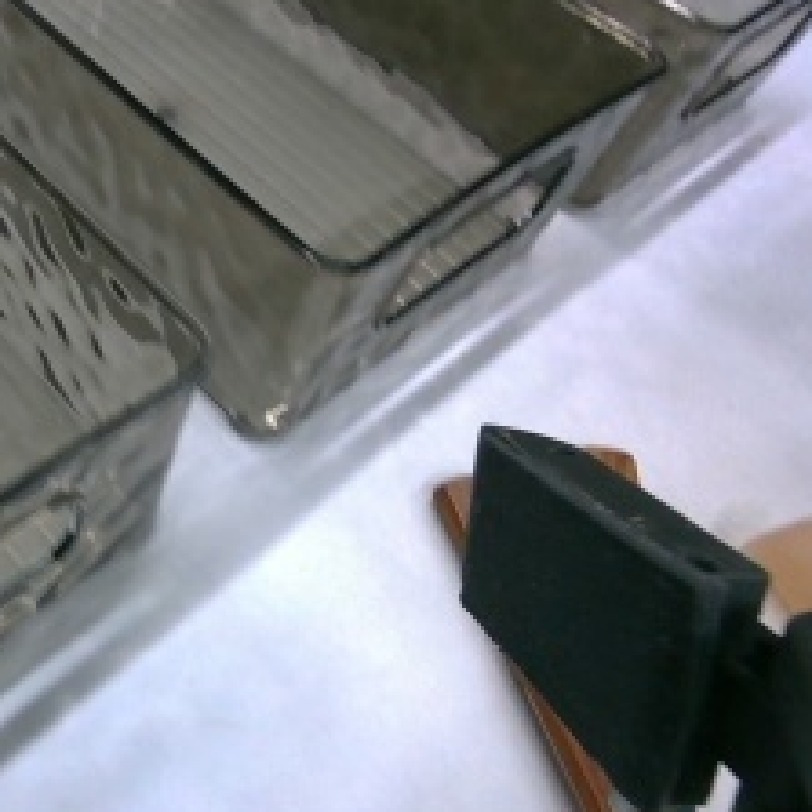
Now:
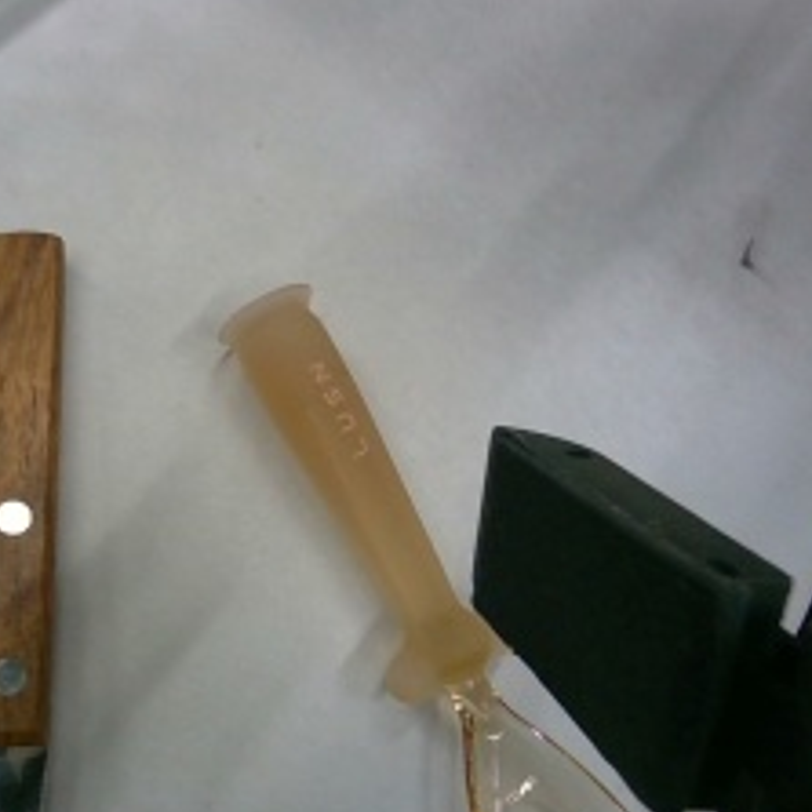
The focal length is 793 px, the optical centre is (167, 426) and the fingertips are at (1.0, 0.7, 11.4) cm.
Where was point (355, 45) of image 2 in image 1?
[783, 348]
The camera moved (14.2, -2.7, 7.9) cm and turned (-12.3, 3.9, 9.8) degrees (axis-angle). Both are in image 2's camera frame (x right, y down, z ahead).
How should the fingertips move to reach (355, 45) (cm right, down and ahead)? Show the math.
In image 1: (783, 348)
Lens distortion: small
Corrected for the turn = (783, 348) rotated by (12.3, -3.9, -9.8) degrees = (697, 76)
Shift in x = 697 − 355 = 342 px
Pixels from centre = 697 − 167 = 530 px
Depth = (focal length × move right − pixels from centre × move ahead) ÷ shift = (793 × 14.2 − 530 × 7.9) ÷ 342 = (11260.6 − 4187) ÷ 342 = 7073.6 ÷ 342 = 20.7 cm
Right of the camera = (x − centre x) × depth ÷ focal length = (355 − 167) × 20.7 ÷ 793 = 4.9 cm
Down from the camera = (y − centre y) × depth ÷ focal length = (45 − 426) × 20.7 ÷ 793 = -9.9 cm
From the fingertips = (right, down, depth) − fingertips = (4.9, -9.9, 20.7) − (1.0, 0.7, 11.4) = (3.9, -10.6, 9.3) cm
If I closed now, would that point be between the fingertips? no
